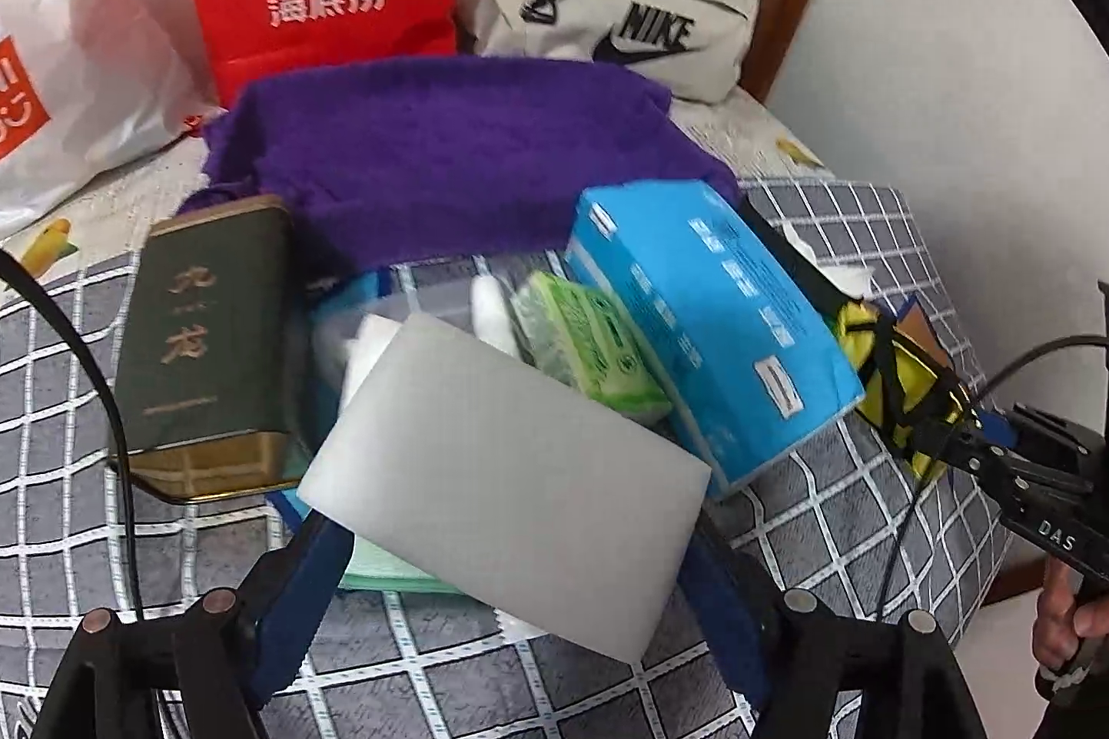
[request] how wide would u say the white rectangular foam sponge is
In mm, please. Number only.
[reply] 47
[request] Can you tell me which is farther away, the purple towel or the white rectangular foam sponge?
[reply] purple towel
[request] What's the depth of the dark green tin box in this frame in mm? Number only.
[reply] 146
[request] How far is the purple towel at (456, 161) to the grey checked blanket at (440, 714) in mm? Number only.
[reply] 314
